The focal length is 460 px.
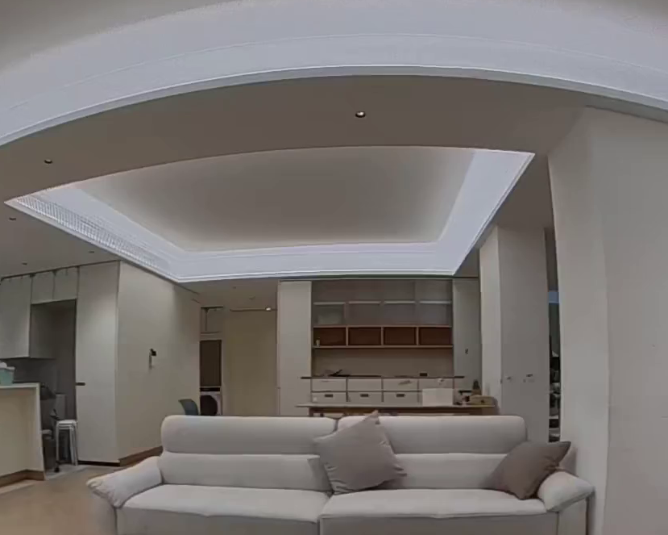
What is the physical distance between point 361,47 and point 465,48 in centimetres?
48.8

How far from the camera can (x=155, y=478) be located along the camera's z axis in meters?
2.488

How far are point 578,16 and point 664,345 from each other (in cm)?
166.6

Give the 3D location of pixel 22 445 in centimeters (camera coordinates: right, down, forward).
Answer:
(-318.3, 151.5, 369.3)

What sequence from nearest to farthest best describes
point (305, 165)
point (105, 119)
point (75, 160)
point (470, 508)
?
point (470, 508), point (105, 119), point (75, 160), point (305, 165)

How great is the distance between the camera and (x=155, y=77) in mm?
2215

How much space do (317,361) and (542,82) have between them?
4.582m

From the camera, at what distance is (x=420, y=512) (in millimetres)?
1865

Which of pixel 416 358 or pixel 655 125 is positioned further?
pixel 416 358

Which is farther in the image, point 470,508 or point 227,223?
point 227,223

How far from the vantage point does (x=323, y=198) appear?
14.210 feet

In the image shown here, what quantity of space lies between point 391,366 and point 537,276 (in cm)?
242.0

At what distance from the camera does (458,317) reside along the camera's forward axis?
562.6cm

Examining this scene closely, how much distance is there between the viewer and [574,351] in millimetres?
2146

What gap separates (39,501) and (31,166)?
2625mm

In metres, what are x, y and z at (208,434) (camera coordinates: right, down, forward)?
(-0.812, 1.007, 2.681)

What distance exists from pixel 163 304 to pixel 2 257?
2.315 m

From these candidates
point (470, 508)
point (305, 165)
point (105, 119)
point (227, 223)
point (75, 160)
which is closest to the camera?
point (470, 508)

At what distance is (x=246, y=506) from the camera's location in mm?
2087

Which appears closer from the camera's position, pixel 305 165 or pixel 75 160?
pixel 75 160

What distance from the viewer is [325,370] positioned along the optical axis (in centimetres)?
581.2

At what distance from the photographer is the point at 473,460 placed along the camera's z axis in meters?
2.331

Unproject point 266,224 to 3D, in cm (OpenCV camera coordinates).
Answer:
(-74.2, -48.7, 508.5)
